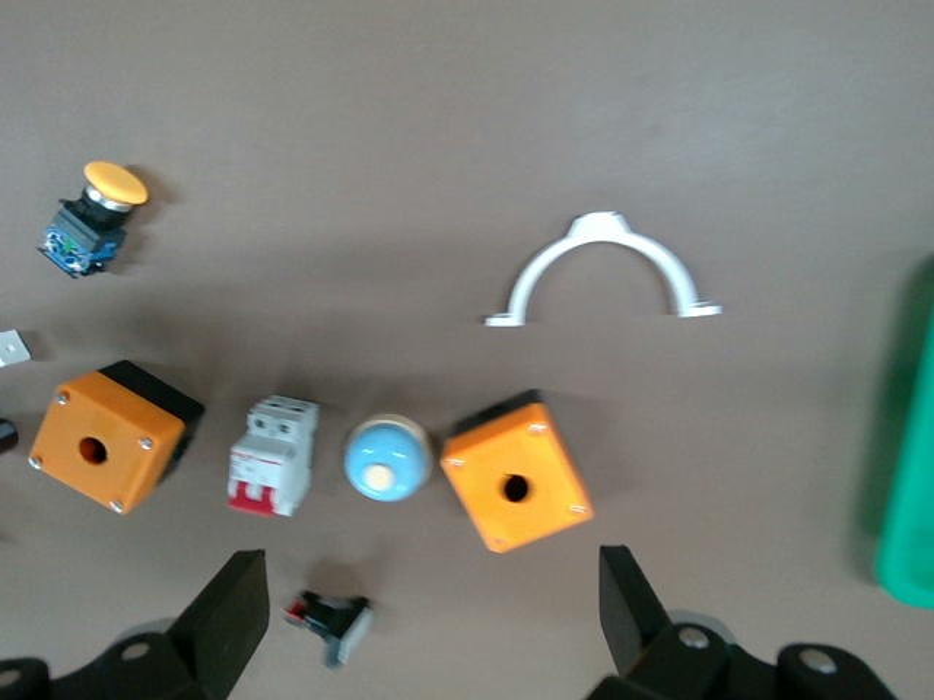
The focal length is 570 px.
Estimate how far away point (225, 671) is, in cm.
12.3
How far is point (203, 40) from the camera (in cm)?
37.3
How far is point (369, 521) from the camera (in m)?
0.46
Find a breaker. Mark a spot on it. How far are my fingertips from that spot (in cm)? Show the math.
Where the fingertips would meet: at (433, 557), depth ≈ 16.4 cm
Breaker: at (270, 460), depth ≈ 38.0 cm
Forward = object depth − fingertip depth = 38.0 − 16.4 = 21.6 cm
Right of the fingertips ≈ -12.4 cm
Down from the fingertips ≈ 1.3 cm
Distance = √(forward² + right² + down²) = √(21.6² + (-12.4)² + 1.3²) = 24.9 cm
